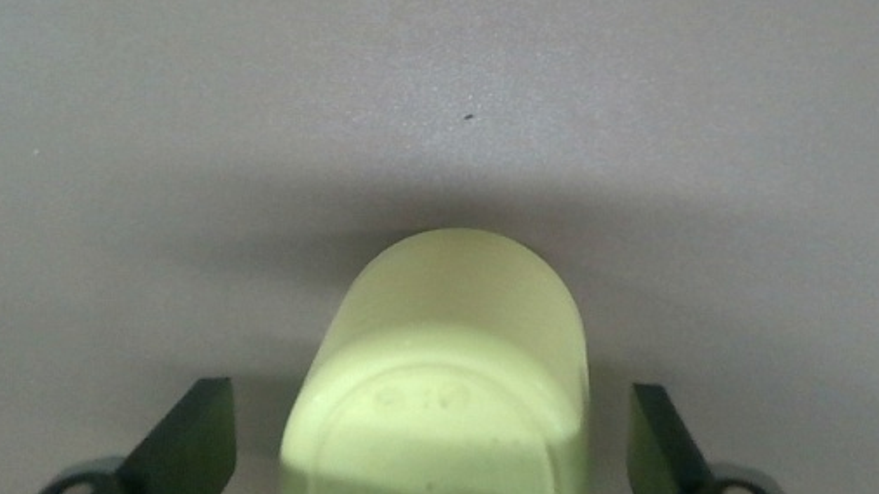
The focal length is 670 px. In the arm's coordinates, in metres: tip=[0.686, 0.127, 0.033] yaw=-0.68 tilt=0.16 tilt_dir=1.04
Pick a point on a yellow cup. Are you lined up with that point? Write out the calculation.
Yellow cup: at (433, 449)
Where the gripper would land: (437, 400)
Offset right in the picture ≈ 0.004 m
Offset up in the picture ≈ 0.007 m, ignoring height (the point only appears below the landing spot because of the viewpoint)
Picture right, in the arm's axes = (cos(yaw), sin(yaw)) = (cos(-0.68), sin(-0.68)) = (0.778, -0.629)
Picture up, in the arm's axes = (-sin(yaw), cos(yaw)) = (0.629, 0.778)
Move = offset right × picture right + offset up × picture up = 0.004 × (0.778, -0.629) + 0.007 × (0.629, 0.778) = (0.008, 0.003) m
New position = tip + move = (0.686, 0.127) + (0.008, 0.003) = (0.694, 0.130) m
Distance to move = √(0.008² + 0.003²) = 0.009 m
Lined up (within 0.02 m)? 0.009 < 0.02, so yes
